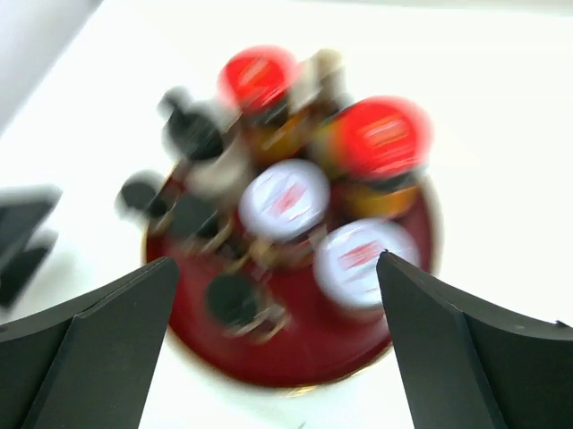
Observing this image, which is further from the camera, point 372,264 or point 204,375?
point 204,375

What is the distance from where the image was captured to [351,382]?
306 millimetres

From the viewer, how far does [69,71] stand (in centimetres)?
55.4

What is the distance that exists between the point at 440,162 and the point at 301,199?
0.620 feet

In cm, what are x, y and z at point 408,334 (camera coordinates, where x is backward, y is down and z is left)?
(-11.2, 3.7, -3.9)

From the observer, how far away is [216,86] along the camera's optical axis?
481 millimetres

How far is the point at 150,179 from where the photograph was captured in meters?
0.297

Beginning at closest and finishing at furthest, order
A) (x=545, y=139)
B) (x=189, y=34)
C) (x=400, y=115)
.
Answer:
1. (x=400, y=115)
2. (x=545, y=139)
3. (x=189, y=34)

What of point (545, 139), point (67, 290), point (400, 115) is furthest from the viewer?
point (67, 290)

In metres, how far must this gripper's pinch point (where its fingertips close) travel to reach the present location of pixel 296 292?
0.201

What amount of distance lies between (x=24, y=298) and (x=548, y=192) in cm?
57.3

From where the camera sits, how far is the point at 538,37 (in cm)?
42.3

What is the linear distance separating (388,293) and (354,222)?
0.421ft

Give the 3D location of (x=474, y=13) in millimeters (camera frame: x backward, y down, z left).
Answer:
(-456, -268, -244)

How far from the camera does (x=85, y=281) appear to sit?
0.393 meters

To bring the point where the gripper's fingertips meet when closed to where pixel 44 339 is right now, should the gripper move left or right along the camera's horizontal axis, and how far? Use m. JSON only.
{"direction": "left", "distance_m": 0.044}

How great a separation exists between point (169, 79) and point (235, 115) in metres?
0.252

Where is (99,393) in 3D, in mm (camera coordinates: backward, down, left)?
(-89, 45, 48)

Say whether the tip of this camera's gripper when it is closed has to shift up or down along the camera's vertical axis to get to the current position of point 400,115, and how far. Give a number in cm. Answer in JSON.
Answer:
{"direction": "up", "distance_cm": 9.0}

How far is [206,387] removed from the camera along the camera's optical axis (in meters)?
0.325

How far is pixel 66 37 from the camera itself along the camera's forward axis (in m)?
0.639

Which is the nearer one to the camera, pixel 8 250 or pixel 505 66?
pixel 8 250

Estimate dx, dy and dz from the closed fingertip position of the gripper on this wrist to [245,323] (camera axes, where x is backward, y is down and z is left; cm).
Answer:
(-8.8, 5.3, 2.4)

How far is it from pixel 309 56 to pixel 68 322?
0.469 metres

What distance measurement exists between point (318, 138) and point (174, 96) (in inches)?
5.12

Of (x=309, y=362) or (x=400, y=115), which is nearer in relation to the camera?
(x=400, y=115)

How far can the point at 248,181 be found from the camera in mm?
371
